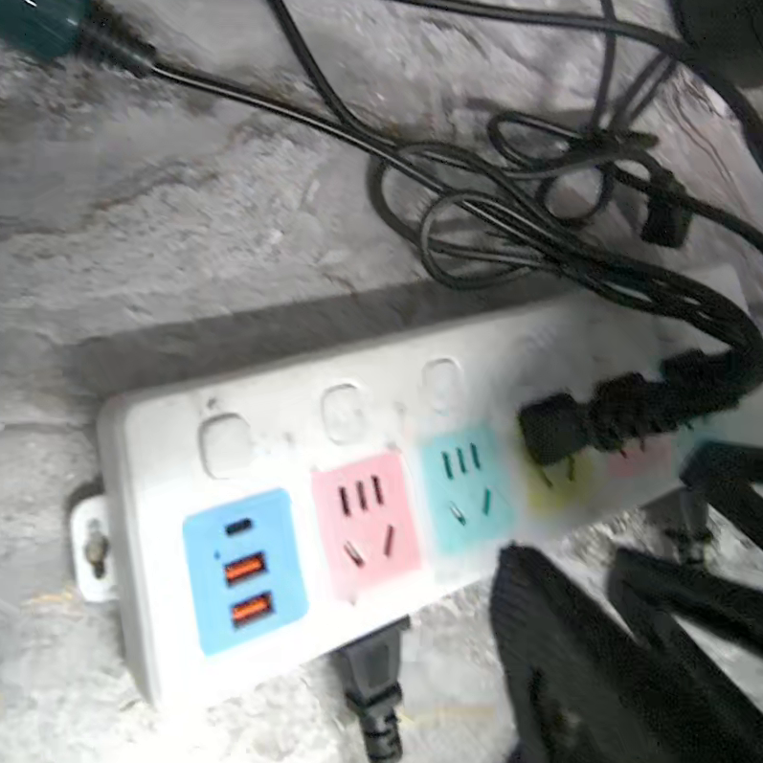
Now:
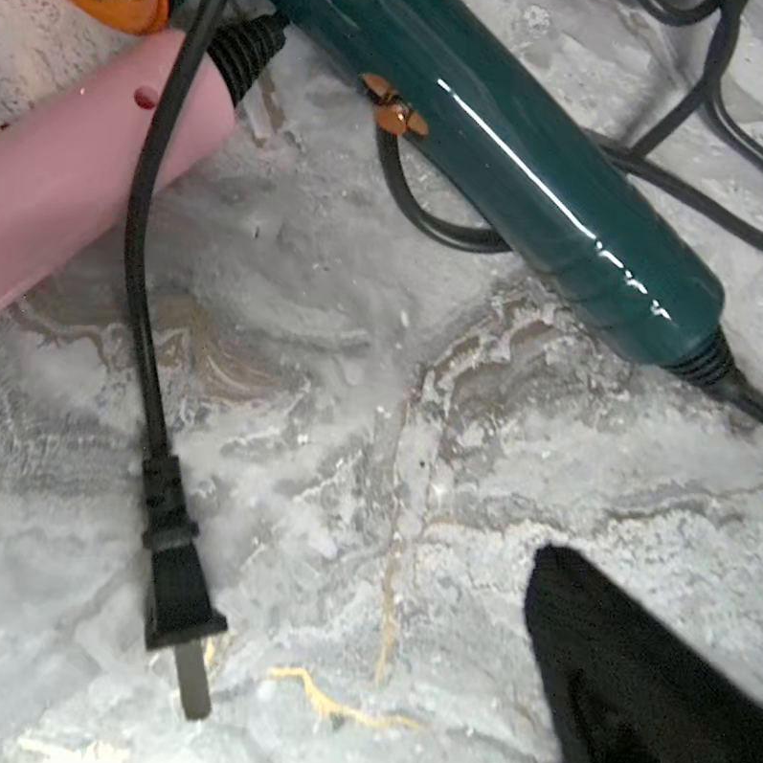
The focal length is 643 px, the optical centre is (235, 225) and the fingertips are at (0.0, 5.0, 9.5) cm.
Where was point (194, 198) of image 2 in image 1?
out of view
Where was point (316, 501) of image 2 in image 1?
out of view
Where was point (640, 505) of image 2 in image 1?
[123, 191]
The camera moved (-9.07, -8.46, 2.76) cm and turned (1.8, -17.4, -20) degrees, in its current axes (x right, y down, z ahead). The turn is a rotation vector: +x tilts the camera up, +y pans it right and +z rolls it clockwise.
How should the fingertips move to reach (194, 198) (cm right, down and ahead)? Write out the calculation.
In image 1: out of view, so can't triangulate
Depth by eye ≈ 18.6 cm
Right of the camera = (x - centre x) * depth / focal length = (194 - 235) * 18.6 / 643 = -1.2 cm
Down from the camera = (y - centre y) * depth / focal length = (198 - 225) * 18.6 / 643 = -0.8 cm
From the fingertips = (right, down, depth) - fingertips = (-1.2, -0.8, 18.6) - (0.0, 5.0, 9.5) = (-1.2, -5.8, 9.1) cm
Would closing now pinch that exact spot? no
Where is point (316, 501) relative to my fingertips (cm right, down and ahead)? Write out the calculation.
In image 1: out of view, so can't triangulate
Depth by eye ≈ 17.8 cm
Right of the camera ≈ 2.2 cm
Down from the camera ≈ 7.2 cm
From the fingertips = (right, down, depth) - fingertips = (2.2, 7.2, 17.8) - (0.0, 5.0, 9.5) = (2.2, 2.2, 8.3) cm
Would closing now pinch that exact spot? no
